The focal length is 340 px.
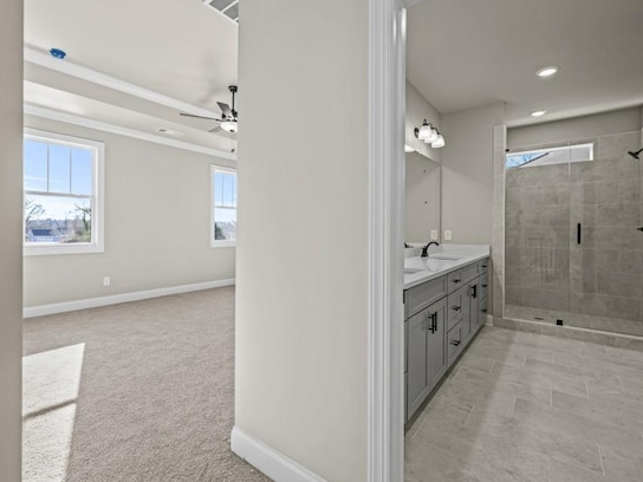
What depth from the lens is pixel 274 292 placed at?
1.55 meters

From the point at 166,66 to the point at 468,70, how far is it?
296 centimetres

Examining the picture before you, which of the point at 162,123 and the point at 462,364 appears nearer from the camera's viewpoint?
the point at 462,364

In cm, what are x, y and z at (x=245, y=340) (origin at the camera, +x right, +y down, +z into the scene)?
(-39, 50, 167)

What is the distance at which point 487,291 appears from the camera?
13.2 ft

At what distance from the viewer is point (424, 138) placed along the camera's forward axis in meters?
3.57

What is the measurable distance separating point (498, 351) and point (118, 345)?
11.9ft

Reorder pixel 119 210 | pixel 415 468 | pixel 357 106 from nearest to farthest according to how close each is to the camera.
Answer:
pixel 357 106, pixel 415 468, pixel 119 210

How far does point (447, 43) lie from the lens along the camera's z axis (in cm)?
275

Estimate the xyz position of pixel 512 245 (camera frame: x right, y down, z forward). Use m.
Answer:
(2.48, 0.05, 4.58)

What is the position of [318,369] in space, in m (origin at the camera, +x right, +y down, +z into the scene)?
(-0.02, 0.53, 1.41)

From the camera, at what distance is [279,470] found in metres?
1.49

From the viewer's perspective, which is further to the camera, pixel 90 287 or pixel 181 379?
pixel 90 287

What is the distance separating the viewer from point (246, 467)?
62.6 inches

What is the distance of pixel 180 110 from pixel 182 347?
9.96 ft

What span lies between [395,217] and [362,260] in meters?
0.20

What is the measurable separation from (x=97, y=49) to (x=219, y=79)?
1160 mm

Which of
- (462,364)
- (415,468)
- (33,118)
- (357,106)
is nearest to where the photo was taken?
(357,106)

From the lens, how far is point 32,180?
4.03 metres

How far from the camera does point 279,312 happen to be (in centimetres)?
153

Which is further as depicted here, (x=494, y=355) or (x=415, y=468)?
(x=494, y=355)

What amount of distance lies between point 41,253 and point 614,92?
22.7 ft

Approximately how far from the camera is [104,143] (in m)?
4.69
